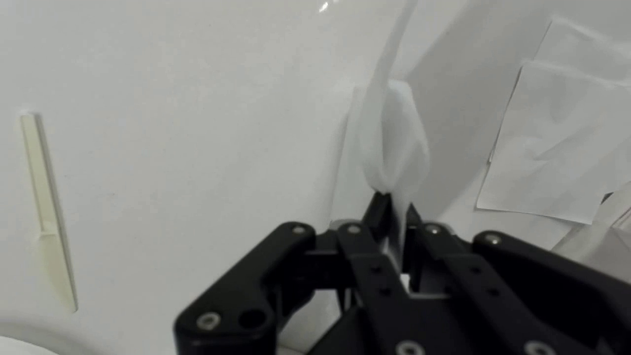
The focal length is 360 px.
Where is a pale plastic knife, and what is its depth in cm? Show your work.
Position in the image: (47, 212)
Opposite edges: (27, 113), (65, 309)
Span in pixels = √((65 - 27)² + (309 - 113)²) = 200 px
Actual span ≈ 14.6 cm
Depth = focal length · actual span / span in pixels = 360 · 14.6 / 200 = 26.3 cm
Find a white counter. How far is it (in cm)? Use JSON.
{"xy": [197, 148], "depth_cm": 25.5}
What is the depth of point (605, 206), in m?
0.343
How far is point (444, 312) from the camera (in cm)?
9.0
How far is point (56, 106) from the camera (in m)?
0.231
